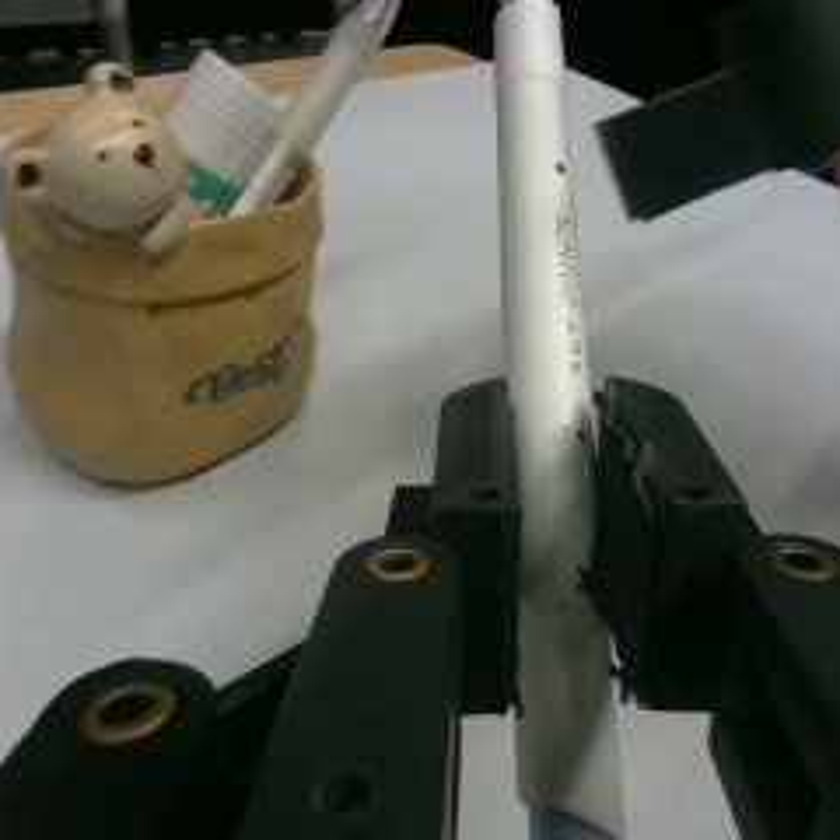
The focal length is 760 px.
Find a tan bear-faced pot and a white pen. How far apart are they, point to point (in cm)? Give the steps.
Tan bear-faced pot: pixel (162, 330), depth ~ 18.0 cm
White pen: pixel (544, 299), depth ~ 9.7 cm
Offset in the image plane ~ 8.4 cm
Depth offset = 18.0 - 9.7 = 8.3 cm
Total distance = sqrt(offset in the image plane**2 + depth offset**2) = sqrt(8.4**2 + 8.3**2) = 11.8 cm
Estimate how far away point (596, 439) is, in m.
0.09
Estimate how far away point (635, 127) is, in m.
0.17
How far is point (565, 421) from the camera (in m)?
0.09
